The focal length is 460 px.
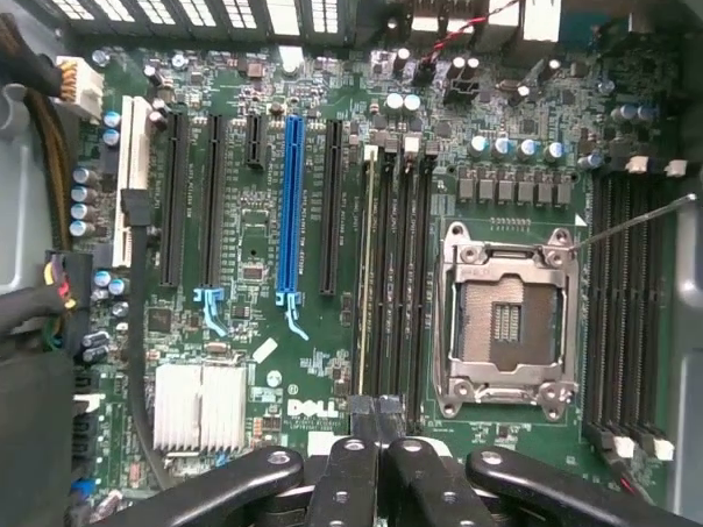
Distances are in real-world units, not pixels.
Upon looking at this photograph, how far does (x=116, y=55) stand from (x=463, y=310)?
0.23 meters

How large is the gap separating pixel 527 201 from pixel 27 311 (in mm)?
237

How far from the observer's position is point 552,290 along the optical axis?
0.24m

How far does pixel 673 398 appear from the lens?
244 mm

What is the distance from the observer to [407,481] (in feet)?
0.31

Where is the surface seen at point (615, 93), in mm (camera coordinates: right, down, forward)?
(145, -94, 252)

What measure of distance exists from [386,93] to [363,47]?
2.8 cm

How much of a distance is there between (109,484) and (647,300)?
0.30 meters

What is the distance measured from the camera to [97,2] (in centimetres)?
21.7

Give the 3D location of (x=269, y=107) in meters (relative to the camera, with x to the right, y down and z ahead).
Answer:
(-0.044, -0.084, 0.246)

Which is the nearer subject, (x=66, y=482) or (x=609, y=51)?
(x=66, y=482)

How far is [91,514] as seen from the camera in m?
0.24

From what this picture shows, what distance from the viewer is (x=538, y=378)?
240 mm

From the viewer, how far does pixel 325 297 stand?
0.24 meters

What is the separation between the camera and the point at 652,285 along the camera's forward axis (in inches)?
9.65

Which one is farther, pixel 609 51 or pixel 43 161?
pixel 609 51

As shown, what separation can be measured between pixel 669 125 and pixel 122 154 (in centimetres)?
29.2

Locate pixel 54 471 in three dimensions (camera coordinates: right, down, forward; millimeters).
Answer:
(-133, 94, 201)

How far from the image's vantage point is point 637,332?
24.5 cm

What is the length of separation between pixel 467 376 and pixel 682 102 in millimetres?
189

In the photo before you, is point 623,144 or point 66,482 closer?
point 66,482
